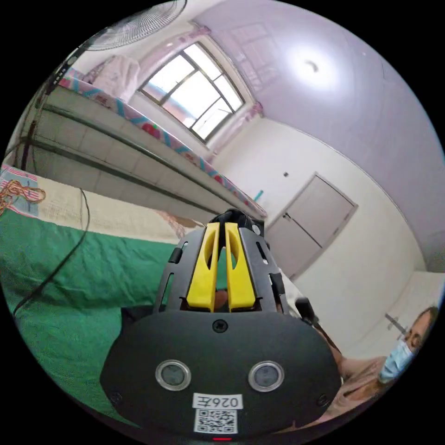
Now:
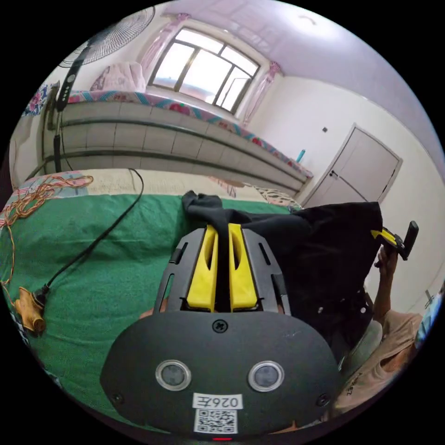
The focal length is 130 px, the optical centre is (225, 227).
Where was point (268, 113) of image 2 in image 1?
[237, 150]
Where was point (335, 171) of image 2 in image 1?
[288, 213]
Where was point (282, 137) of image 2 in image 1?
[245, 175]
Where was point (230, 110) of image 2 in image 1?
[203, 138]
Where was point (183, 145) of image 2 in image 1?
[145, 169]
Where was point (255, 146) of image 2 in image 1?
[216, 182]
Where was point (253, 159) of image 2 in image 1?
[211, 195]
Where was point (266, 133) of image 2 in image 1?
[229, 169]
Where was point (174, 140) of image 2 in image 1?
[138, 161]
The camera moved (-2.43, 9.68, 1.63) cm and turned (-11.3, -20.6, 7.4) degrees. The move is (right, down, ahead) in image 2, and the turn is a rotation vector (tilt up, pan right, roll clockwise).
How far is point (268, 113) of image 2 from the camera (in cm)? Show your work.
In image 1: (237, 150)
Lens distortion: too large to triangulate
Estimated depth ~ 258.7 cm
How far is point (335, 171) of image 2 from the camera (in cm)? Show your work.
In image 1: (288, 213)
Lens distortion: too large to triangulate
Estimated depth ~ 179.1 cm
